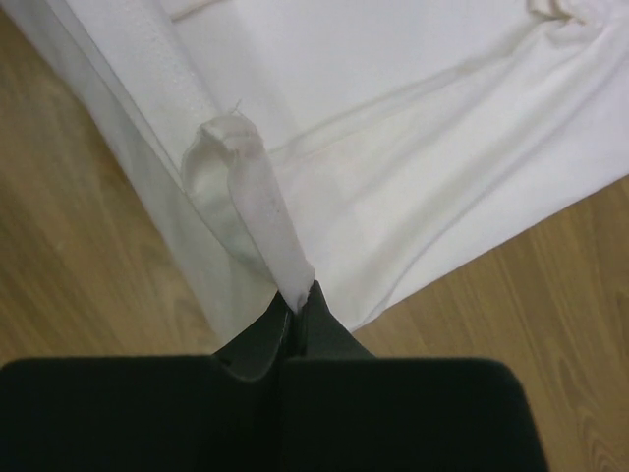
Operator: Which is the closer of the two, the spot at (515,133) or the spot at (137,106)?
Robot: the spot at (137,106)
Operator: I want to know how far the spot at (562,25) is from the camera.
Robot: 23.0 cm
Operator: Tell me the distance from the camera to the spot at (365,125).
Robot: 22.5 cm
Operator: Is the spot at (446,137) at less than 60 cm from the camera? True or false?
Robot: true
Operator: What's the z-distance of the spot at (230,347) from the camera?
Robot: 8.6 cm
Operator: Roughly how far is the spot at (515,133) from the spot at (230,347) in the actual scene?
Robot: 22.8 cm
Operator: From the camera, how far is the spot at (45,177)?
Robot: 20.7 cm
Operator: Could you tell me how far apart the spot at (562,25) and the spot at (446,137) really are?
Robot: 9.7 cm
